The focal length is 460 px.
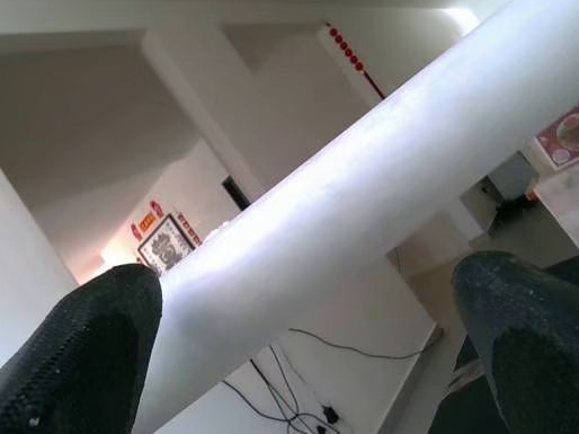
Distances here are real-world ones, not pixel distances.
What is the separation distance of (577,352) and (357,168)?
57 mm

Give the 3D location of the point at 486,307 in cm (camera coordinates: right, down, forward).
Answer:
(3.6, 1.6, 8.4)

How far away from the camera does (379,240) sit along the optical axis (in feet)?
0.358

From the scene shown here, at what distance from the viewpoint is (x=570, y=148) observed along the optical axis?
3.553ft

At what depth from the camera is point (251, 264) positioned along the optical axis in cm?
10.5

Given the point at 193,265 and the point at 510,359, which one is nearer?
the point at 510,359

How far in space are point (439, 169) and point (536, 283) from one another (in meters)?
0.038

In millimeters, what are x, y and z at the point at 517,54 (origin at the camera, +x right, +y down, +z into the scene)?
(53, -38, 108)

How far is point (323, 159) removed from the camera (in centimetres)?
11.1

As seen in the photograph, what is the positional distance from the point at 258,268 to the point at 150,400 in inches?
1.56

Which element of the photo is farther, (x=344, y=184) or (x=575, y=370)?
(x=344, y=184)

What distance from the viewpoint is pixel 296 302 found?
10.8 cm

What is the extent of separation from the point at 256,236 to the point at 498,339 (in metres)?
0.054

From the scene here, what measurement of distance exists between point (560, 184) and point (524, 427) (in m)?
1.190

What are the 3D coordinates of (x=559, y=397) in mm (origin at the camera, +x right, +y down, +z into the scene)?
(40, 26, 68)

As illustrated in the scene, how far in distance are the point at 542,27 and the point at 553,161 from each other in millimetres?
1161

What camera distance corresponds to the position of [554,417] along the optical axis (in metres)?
0.069

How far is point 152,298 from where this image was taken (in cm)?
8.8

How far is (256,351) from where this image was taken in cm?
11.5

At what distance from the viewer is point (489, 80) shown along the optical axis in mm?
108
